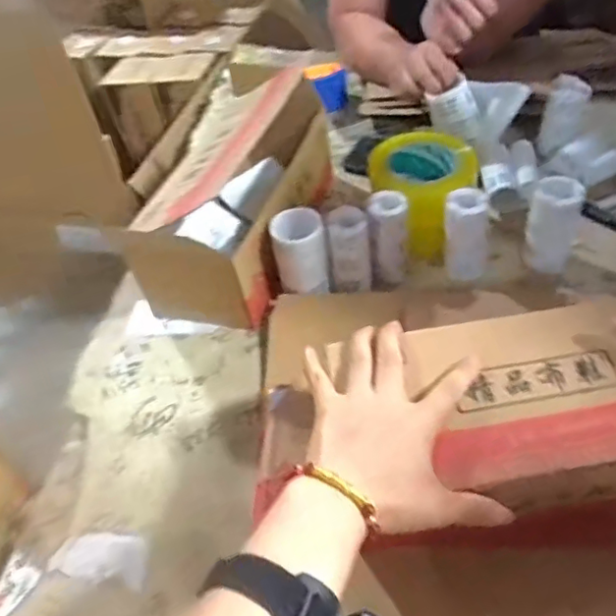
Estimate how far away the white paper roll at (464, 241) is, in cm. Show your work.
Endpoints: (466, 187), (466, 283)
Actual span ≈ 10.3 cm
Apparent span = 283 − 187 = 96 px
Focal length ≈ 590 px
Depth = focal length × actual span / apparent span = 590 × 10.3 / 96 = 63.3 cm
